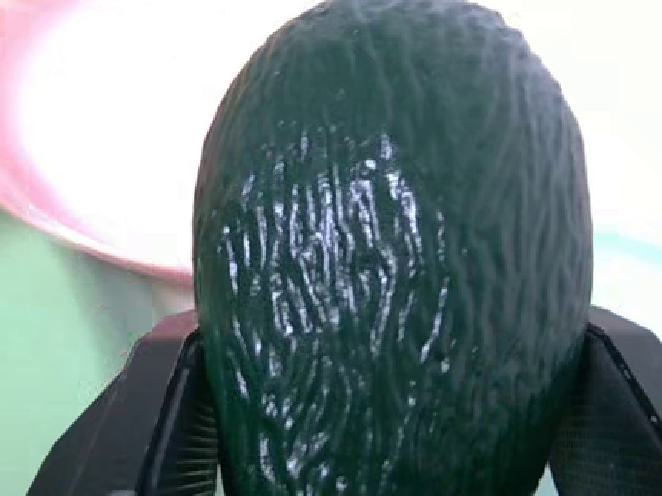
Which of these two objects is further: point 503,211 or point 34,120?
point 34,120

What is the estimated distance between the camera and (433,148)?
0.068 meters

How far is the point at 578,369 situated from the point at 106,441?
5.8 cm

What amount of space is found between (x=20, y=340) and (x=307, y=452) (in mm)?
131

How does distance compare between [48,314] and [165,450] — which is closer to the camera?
[165,450]

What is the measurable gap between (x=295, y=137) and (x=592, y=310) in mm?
46

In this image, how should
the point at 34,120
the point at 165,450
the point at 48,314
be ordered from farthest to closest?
the point at 34,120 → the point at 48,314 → the point at 165,450

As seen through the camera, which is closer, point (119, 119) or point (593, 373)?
point (593, 373)

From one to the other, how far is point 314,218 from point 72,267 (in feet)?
0.442

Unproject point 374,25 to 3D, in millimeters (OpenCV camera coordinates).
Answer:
(5, -27, 76)

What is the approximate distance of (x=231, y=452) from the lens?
69 millimetres

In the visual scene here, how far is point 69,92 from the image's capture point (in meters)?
0.225

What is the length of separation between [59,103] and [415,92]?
0.617 ft

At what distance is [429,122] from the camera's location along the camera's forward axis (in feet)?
0.226

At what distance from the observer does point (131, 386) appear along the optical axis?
6.8 cm

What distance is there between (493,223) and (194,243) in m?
0.036

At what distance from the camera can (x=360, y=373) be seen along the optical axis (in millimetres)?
62

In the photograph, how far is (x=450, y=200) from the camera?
0.217ft

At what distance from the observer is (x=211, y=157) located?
0.256 ft

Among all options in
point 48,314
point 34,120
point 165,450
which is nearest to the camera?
point 165,450

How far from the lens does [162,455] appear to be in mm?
60

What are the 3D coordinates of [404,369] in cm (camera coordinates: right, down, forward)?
(0.8, 1.3, 6.2)

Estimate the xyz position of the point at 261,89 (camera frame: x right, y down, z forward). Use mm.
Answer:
(-9, -20, 76)
